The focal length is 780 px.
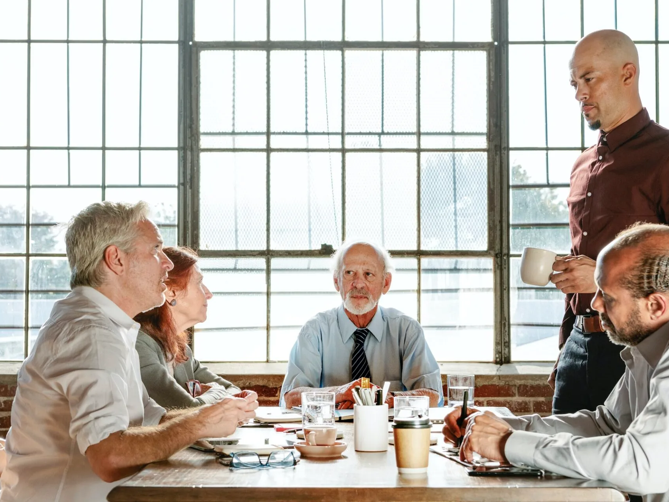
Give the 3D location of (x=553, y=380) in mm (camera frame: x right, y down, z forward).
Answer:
(777, 459, 2741)

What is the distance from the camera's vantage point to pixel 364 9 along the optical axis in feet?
14.0

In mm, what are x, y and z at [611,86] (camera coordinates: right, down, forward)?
(898, -534, 2497)

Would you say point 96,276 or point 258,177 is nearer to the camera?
point 96,276

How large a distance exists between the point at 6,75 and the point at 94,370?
319 cm

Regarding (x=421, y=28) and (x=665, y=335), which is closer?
(x=665, y=335)

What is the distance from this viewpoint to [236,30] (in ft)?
14.1

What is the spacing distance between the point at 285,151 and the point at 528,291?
5.02 feet

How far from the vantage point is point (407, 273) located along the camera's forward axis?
4220mm

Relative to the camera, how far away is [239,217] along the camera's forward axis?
424cm

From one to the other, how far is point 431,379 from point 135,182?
2.11m

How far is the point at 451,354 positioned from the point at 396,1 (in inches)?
77.5

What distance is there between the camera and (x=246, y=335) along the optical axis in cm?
423

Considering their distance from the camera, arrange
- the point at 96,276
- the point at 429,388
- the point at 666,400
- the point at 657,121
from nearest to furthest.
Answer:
the point at 666,400, the point at 96,276, the point at 429,388, the point at 657,121

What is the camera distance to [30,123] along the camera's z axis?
4.27 m

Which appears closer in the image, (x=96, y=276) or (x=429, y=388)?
(x=96, y=276)

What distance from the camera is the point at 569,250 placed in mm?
4202

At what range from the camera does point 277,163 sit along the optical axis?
4240 mm

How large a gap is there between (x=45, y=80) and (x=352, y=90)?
5.55 ft

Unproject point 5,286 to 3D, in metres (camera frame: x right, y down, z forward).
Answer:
(-1.78, 0.19, 4.23)

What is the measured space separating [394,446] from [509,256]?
9.01ft

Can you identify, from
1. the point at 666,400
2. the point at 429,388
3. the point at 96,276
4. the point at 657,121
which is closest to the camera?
the point at 666,400

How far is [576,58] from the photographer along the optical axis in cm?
254
